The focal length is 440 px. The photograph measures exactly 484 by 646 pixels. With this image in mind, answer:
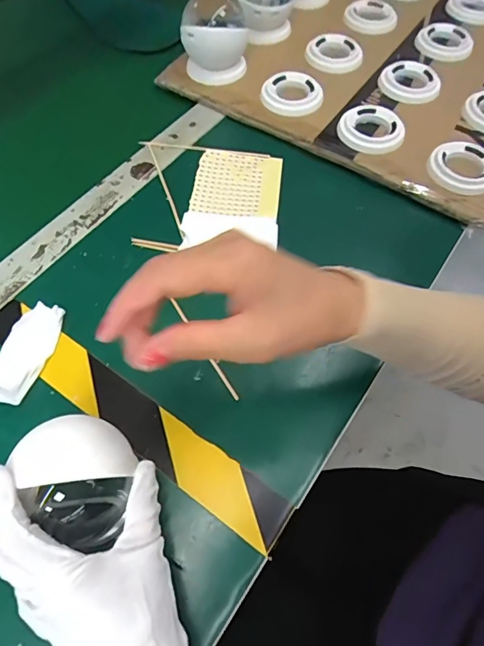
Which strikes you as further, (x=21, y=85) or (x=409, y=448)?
(x=409, y=448)

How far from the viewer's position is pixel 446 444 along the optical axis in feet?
3.754

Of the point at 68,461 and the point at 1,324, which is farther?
the point at 1,324

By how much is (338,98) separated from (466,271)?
1128 mm

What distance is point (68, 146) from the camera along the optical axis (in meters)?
0.868

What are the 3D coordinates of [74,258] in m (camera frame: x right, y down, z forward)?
(-0.160, -0.061, 0.423)

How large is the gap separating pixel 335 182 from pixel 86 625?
448 mm

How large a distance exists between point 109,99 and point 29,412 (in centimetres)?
59.8

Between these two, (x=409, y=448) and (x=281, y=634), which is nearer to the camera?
(x=281, y=634)

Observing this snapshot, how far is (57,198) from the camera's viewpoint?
3.104 feet

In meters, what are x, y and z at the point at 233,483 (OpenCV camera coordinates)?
(-0.006, 0.119, 0.327)

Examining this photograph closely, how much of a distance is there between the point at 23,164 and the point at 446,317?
922mm

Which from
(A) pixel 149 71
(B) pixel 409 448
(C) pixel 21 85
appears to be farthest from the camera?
(B) pixel 409 448

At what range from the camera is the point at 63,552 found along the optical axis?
0.239 metres

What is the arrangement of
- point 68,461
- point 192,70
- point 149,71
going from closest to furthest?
point 68,461 → point 192,70 → point 149,71

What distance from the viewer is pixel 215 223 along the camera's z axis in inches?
17.50

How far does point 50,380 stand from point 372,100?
1.608ft

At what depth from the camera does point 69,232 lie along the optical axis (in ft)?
1.438

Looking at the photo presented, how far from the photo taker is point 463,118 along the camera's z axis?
20.84 inches

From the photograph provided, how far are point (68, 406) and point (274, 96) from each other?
41.8 centimetres

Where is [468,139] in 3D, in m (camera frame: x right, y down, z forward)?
(0.255, -0.207, 0.500)

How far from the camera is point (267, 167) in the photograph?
48.6 centimetres

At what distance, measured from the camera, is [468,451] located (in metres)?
1.140
